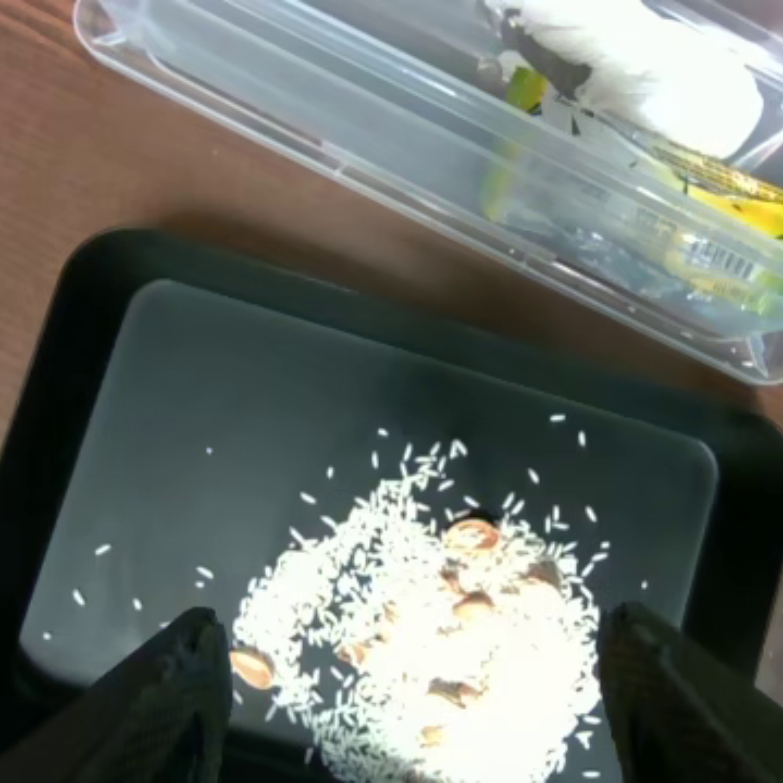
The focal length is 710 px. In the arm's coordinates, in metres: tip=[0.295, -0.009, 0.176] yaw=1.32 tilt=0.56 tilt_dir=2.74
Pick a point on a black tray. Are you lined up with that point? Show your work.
Black tray: at (225, 373)
Spot straight below the gripper: (360, 523)
Gap right in the image ≈ -0.053 m
Gap up in the image ≈ 0.059 m
Image right, in the arm's axes = (cos(yaw), sin(yaw)) = (cos(1.32), sin(1.32)) = (0.248, 0.969)
Image up, in the arm's axes = (-sin(yaw), cos(yaw)) = (-0.969, 0.248)
Move = gap right · image right + gap up · image up = -0.053 · (0.248, 0.969) + 0.059 · (-0.969, 0.248) = (-0.070, -0.037) m
New position = tip + move = (0.295, -0.009) + (-0.070, -0.037) = (0.225, -0.046) m
Distance to move = √((-0.070)² + (-0.037)²) = 0.079 m
Lined up (within 0.02 m)? 0.079 ≥ 0.02, so no
